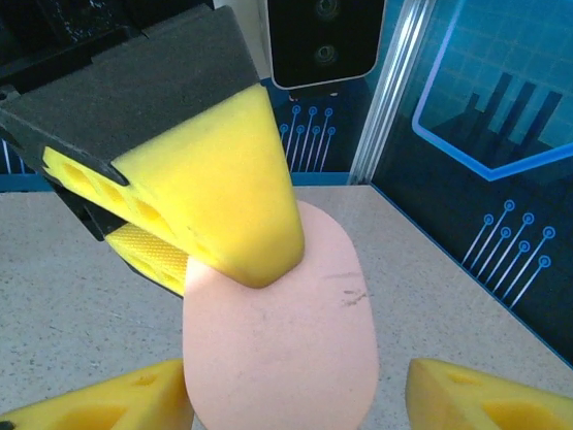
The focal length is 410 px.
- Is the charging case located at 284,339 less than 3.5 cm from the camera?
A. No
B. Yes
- A
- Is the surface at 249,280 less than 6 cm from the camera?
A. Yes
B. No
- B
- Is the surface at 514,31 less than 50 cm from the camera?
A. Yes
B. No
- B
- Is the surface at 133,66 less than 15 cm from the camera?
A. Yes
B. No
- A
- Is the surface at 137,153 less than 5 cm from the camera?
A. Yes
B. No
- B
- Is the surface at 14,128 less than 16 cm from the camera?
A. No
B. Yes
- B
